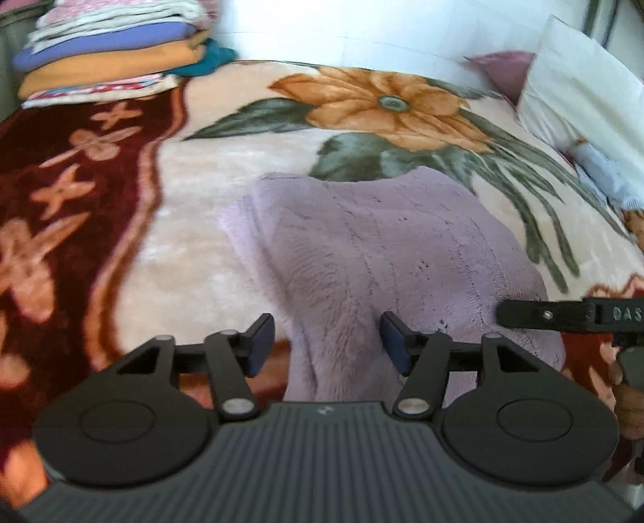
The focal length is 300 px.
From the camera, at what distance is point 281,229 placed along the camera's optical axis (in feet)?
0.608

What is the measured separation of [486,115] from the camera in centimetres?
67.4

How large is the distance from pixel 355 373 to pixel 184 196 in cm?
24.5

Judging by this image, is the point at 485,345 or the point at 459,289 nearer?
the point at 485,345

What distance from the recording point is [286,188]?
215 millimetres

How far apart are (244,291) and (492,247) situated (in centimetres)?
19.0

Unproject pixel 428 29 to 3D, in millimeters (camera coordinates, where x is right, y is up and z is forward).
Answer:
(331, 704, 733)

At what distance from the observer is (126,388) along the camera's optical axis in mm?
57

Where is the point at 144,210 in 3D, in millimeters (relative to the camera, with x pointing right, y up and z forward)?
(-181, 37, 258)

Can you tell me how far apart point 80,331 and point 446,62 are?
1150mm

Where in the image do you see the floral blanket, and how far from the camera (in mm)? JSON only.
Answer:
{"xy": [208, 168], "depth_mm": 316}

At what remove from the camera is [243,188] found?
296mm

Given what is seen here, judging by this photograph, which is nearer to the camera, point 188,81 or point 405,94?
point 188,81

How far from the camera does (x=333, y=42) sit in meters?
0.736

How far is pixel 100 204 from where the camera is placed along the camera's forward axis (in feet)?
0.846

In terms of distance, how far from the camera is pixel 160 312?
7.28 inches

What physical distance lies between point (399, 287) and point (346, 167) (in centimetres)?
21.7

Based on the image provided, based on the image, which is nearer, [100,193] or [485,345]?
[485,345]
